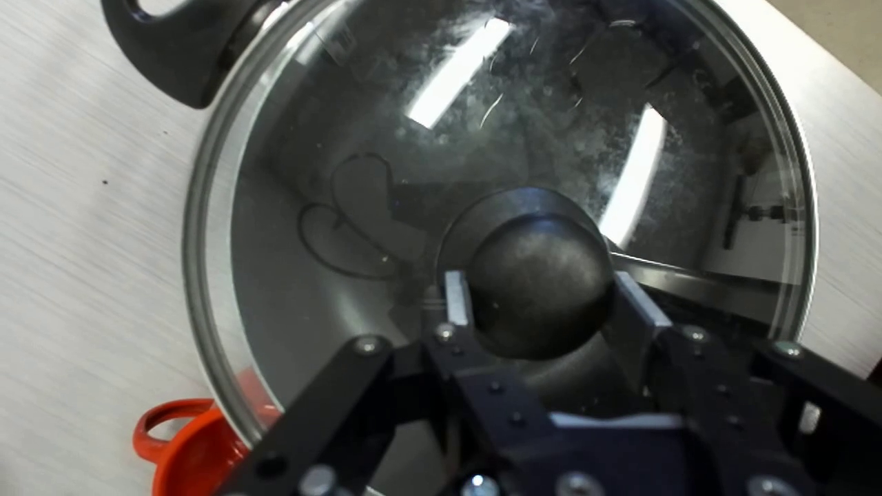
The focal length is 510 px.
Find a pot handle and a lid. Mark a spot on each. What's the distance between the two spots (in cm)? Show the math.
Pot handle: pixel (182, 45), depth ≈ 18.3 cm
Lid: pixel (415, 107), depth ≈ 20.4 cm
Difference in the image plane ≈ 8.4 cm
Depth difference = 20.4 − 18.3 = 2.1 cm
Distance = √(difference in the image plane² + depth difference²) = √(8.4² + 2.1²) = 8.7 cm
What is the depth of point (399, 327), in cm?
20.9
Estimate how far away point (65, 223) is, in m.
0.291
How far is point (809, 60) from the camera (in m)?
0.326
